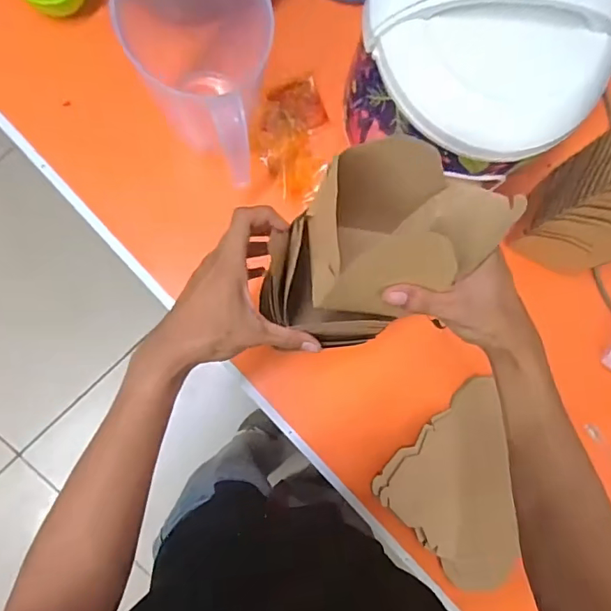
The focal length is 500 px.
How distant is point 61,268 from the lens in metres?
1.56

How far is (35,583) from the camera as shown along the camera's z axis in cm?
33.9

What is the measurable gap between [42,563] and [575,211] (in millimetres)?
633

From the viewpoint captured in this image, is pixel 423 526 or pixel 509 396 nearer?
pixel 509 396

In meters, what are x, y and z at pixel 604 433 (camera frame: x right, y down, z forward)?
(0.459, 0.200, 0.720)

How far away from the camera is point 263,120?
0.71 metres

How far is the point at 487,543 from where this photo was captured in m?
0.67

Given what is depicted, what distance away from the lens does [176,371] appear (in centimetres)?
41.8

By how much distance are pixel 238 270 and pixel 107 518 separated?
0.764ft

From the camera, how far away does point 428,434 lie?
0.68 meters

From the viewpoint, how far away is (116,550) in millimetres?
374

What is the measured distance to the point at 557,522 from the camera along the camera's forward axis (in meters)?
0.39

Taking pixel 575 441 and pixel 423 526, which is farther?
pixel 423 526

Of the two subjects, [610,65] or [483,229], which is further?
[610,65]

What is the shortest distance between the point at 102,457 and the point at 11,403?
4.448 ft

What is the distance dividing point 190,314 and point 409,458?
391 millimetres

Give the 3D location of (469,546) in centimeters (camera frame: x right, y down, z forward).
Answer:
(24.0, 35.6, 66.6)

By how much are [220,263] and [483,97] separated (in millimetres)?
303

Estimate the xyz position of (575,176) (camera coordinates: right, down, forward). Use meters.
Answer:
(0.304, -0.136, 0.583)

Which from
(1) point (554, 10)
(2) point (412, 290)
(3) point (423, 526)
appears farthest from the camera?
(3) point (423, 526)

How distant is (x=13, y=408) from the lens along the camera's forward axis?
1.51m

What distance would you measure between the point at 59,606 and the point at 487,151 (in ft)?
1.82

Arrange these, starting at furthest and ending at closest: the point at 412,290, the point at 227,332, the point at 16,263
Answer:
the point at 16,263
the point at 227,332
the point at 412,290
